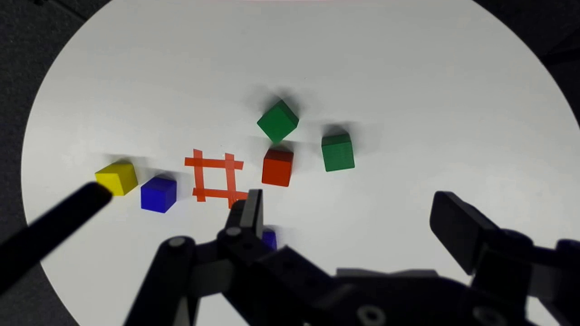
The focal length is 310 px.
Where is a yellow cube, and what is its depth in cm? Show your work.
Pixel: (116, 177)
Edges: (110, 164), (127, 193)
Size in the image = √((127 - 110)² + (193 - 164)²) = 34 px
Real size ≈ 7.0 cm
Distance = focal length × real size / size in the image = 310 × 7.0 / 34 = 63.8 cm
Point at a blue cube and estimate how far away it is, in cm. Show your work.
Pixel: (158, 194)
Edges: (158, 176), (158, 212)
Size in the image = 212 - 176 = 36 px
Real size ≈ 7.3 cm
Distance = focal length × real size / size in the image = 310 × 7.3 / 36 = 62.9 cm
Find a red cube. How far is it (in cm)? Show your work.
Pixel: (277, 167)
Edges: (274, 184), (279, 151)
Size in the image = √((279 - 274)² + (184 - 151)²) = 33 px
Real size ≈ 6.2 cm
Distance = focal length × real size / size in the image = 310 × 6.2 / 33 = 58.2 cm
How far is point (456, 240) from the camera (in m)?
0.137
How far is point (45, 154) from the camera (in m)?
0.655
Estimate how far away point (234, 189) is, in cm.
62.5
